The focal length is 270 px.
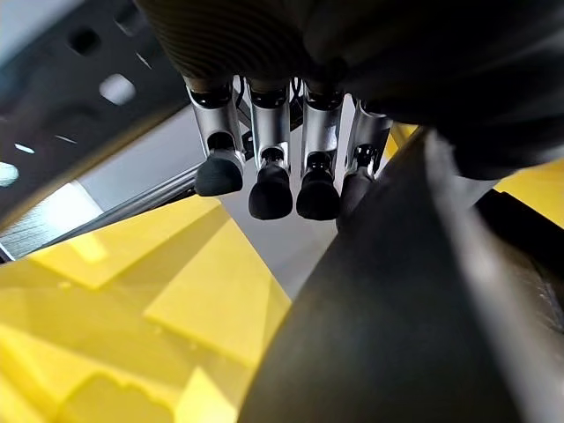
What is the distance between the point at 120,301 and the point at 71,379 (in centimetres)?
4.9

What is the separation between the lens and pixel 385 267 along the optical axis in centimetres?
6.8

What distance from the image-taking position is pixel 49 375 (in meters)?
0.12

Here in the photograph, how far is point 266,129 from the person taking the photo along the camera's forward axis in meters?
0.14

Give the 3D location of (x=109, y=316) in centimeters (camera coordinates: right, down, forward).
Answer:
(-10.1, 5.1, 15.7)

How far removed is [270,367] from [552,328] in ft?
0.26

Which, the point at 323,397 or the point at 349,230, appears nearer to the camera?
the point at 323,397

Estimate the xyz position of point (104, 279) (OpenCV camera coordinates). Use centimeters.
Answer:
(-10.5, 3.0, 15.9)

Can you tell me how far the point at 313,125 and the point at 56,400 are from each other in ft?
0.56

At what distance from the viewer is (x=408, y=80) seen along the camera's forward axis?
0.06 meters

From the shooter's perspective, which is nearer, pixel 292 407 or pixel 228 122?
pixel 292 407

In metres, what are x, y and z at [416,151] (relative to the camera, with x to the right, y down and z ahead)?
(0.035, -0.021, 0.077)

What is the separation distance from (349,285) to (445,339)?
0.084 ft

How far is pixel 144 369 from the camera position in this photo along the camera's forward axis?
163mm

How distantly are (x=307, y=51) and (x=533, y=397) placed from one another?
8.3 cm

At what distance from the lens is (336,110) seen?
0.13 m

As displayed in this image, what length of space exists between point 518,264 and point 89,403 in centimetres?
19.4

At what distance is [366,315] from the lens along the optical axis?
6.5 centimetres

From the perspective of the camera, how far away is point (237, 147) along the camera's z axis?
0.14 m

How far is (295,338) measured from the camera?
0.260 ft

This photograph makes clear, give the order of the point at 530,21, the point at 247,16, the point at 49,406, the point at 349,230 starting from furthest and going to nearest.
the point at 49,406 → the point at 349,230 → the point at 247,16 → the point at 530,21

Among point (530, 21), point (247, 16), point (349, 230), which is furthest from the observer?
point (349, 230)

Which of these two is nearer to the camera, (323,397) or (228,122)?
(323,397)
